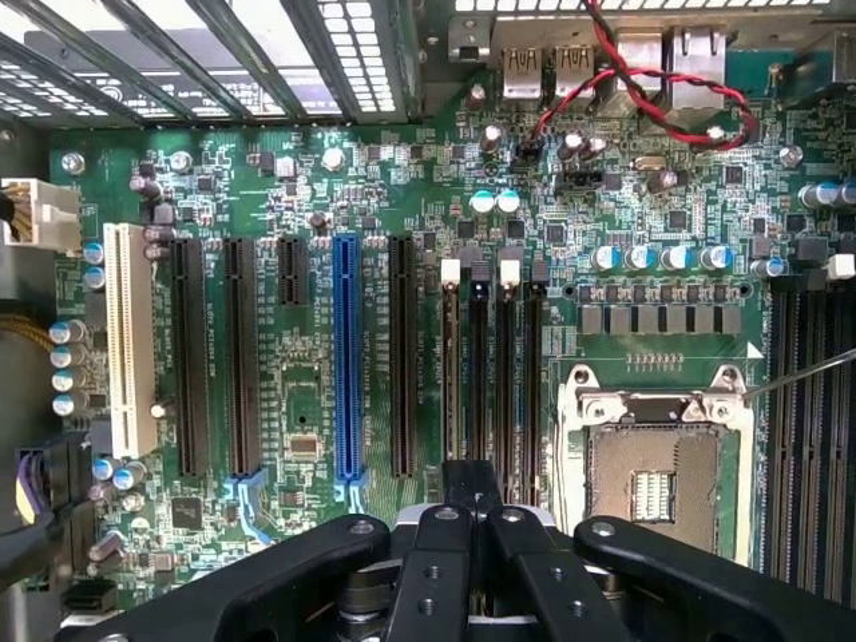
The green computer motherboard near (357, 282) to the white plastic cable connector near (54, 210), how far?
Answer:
11 cm
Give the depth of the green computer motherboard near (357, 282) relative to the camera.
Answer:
20 cm
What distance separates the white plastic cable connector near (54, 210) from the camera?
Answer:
18 cm
